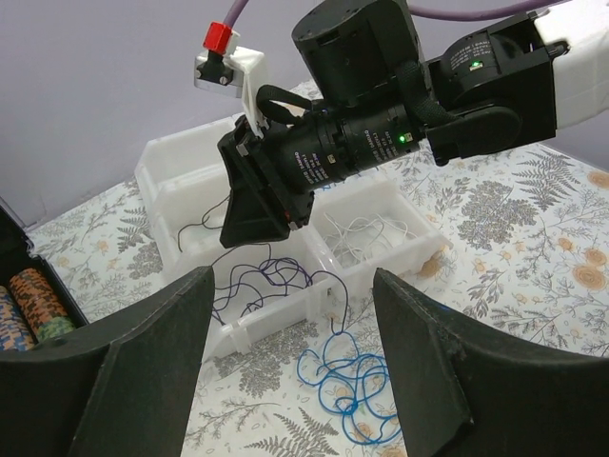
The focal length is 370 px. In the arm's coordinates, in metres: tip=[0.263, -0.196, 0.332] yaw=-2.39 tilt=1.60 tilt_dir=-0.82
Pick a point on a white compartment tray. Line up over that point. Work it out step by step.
White compartment tray: pixel (183, 180)
Where the gripper would land: (303, 449)
Offset right in the picture ≈ -0.170 m
Offset up in the picture ≈ 0.319 m
Picture right, in the arm's axes = (cos(yaw), sin(yaw)) = (cos(-2.39), sin(-2.39)) = (-0.731, -0.683)
Picture up, in the arm's axes = (-sin(yaw), cos(yaw)) = (0.683, -0.731)
Move = offset right * picture right + offset up * picture up = -0.170 * (-0.731, -0.683) + 0.319 * (0.683, -0.731) = (0.342, -0.117) m
New position = tip + move = (0.263, -0.196) + (0.342, -0.117) = (0.605, -0.313) m
Distance to move = sqrt(0.342^2 + (-0.117)^2) = 0.361 m
Lined up to begin with (within 0.02 m)? 0.361 >= 0.02, so no
